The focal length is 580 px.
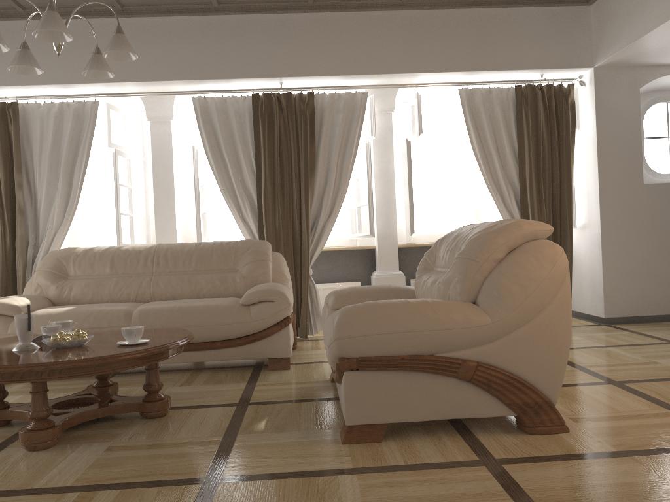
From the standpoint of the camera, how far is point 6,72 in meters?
4.93

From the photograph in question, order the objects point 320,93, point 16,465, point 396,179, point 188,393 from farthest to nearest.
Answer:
point 396,179 > point 320,93 > point 188,393 > point 16,465

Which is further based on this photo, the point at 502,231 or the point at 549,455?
the point at 502,231

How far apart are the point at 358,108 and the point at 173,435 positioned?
3518 mm

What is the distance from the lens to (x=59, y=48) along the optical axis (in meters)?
2.87

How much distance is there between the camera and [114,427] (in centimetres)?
275

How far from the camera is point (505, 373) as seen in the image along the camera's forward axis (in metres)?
2.36

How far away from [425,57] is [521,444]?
3754mm

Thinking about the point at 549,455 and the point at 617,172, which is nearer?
the point at 549,455

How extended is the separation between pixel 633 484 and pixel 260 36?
4414mm

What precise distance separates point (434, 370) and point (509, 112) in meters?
3.67

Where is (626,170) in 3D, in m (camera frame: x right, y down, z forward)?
(2.61, -0.72, 5.20)

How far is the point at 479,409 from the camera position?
237 cm

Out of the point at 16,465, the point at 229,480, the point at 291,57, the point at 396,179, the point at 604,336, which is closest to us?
the point at 229,480

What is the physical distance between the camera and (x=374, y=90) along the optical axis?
18.2ft

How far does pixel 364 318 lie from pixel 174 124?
399 centimetres

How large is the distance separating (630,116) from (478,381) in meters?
3.92

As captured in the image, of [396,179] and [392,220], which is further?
[396,179]

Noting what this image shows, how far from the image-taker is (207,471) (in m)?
2.14

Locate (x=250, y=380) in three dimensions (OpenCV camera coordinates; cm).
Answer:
(-52, 80, 361)

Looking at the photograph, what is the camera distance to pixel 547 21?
5.15 metres

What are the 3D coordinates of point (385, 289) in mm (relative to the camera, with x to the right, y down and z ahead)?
(294, 225, 3359)

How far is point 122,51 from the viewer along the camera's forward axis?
296 centimetres
